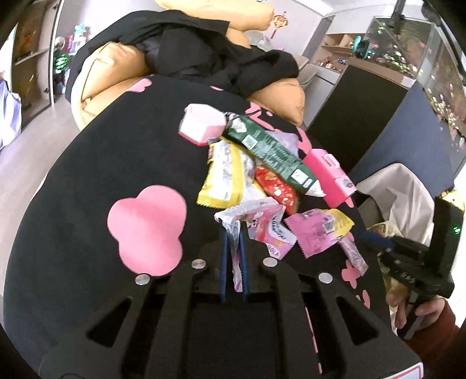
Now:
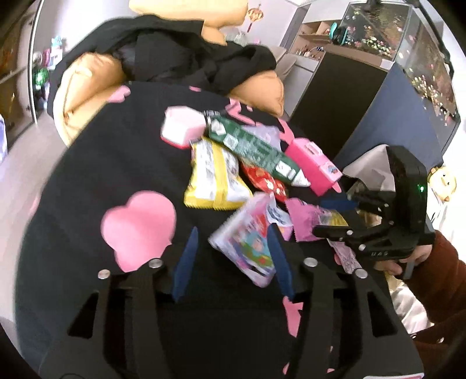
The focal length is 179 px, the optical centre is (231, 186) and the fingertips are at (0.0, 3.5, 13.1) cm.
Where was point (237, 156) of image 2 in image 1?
[254, 160]
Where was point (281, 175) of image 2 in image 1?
[296, 182]
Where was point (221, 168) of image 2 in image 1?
[238, 170]
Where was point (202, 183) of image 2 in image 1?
[218, 183]
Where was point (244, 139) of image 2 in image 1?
[263, 142]
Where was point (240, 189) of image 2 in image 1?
[255, 193]
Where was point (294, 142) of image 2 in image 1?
[312, 152]
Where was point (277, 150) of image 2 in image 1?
[295, 157]
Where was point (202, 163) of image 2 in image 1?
[219, 162]
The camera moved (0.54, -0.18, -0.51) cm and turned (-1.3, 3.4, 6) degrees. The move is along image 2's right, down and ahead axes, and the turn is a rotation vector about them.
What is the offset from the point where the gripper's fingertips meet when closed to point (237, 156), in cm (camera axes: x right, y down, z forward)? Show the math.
In image 1: (254, 160)
Lens distortion: small
Without the rotation = (254, 160) rotated by (1.3, -3.4, -6) degrees = (240, 154)
Disparity in x = 240 - 237 = 3 px, too small to triangulate
Depth by eye: about 24.1 cm
Right of the camera = (x - centre x) * depth / focal length = (237 - 231) * 24.1 / 179 = 0.8 cm
Down from the camera = (y - centre y) * depth / focal length = (156 - 186) * 24.1 / 179 = -4.0 cm
From the fingertips = (right, down, depth) - fingertips = (0.8, -4.0, 24.1) - (0.0, 3.5, 13.1) = (0.8, -7.5, 11.0) cm
Between the fingers? no
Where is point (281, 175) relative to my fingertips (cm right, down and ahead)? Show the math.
In image 1: (296, 182)
Lens distortion: small
Without the rotation = (296, 182) rotated by (1.3, -3.4, -6) degrees = (283, 172)
Disparity in y = 172 - 175 = -3 px, too small to triangulate
Depth by eye: about 23.5 cm
Right of the camera: about 6.8 cm
Down from the camera: about -1.5 cm
From the fingertips = (right, down, depth) - fingertips = (6.8, -1.5, 23.5) - (0.0, 3.5, 13.1) = (6.8, -5.0, 10.4) cm
Between the fingers? no
